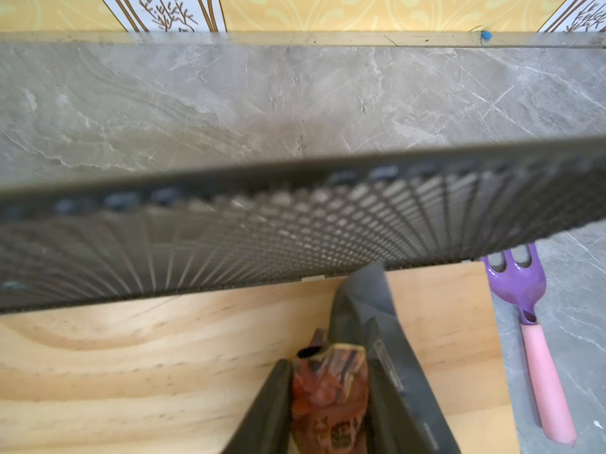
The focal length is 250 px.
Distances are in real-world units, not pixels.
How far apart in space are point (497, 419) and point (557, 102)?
38.5 centimetres

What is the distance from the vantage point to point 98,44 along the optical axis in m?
0.316

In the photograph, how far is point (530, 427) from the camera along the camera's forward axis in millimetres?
240

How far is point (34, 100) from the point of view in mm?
303

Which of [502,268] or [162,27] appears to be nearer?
[502,268]

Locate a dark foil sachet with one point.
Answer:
(365, 298)

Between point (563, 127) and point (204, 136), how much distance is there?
1.417ft

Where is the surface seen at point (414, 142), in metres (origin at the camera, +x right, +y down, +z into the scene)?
(0.131, -0.091, 0.288)

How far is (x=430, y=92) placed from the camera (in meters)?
0.298

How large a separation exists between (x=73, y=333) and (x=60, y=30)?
0.380m

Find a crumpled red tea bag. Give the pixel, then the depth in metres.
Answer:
[326, 392], 0.069 metres

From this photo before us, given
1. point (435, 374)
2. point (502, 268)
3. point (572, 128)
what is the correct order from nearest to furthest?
point (435, 374), point (502, 268), point (572, 128)

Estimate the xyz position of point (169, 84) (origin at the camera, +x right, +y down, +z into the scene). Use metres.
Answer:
(-0.151, -0.153, 0.308)

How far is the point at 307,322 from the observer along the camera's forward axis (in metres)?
0.101

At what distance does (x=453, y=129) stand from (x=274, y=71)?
8.74 inches

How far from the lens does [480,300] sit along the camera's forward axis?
102 mm

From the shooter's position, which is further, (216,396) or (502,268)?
(502,268)

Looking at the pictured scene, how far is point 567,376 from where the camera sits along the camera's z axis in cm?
24.7

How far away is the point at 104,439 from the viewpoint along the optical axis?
3.82 inches
